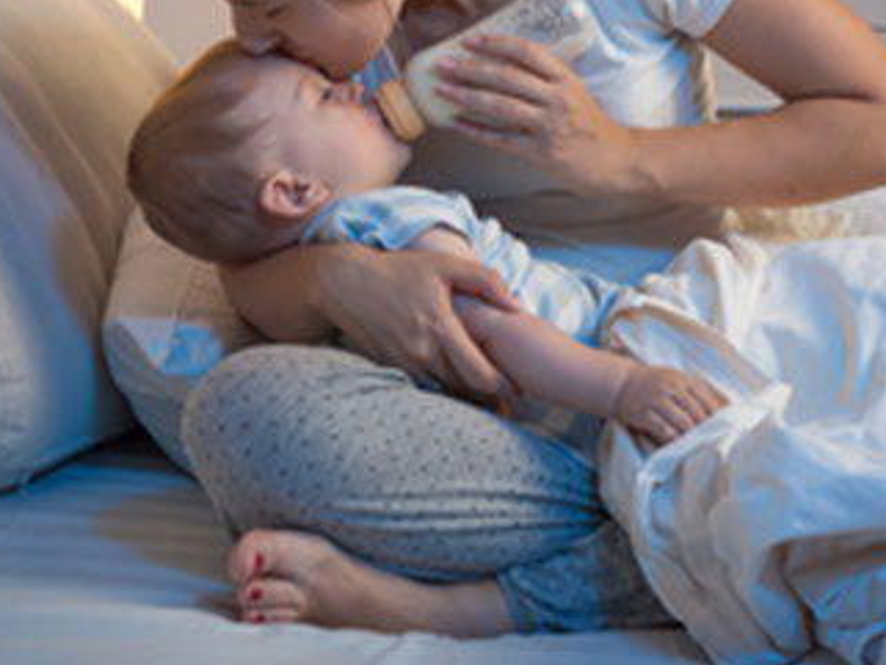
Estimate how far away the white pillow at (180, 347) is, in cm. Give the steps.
Endpoints: (134, 208), (190, 467)
Real span ~ 21.8 cm
Apparent span = sqrt((190 - 134)**2 + (467 - 208)**2) = 265 px
Focal length ~ 1640 px
Depth = focal length * real span / apparent span = 1640 * 21.8 / 265 = 134.9 cm
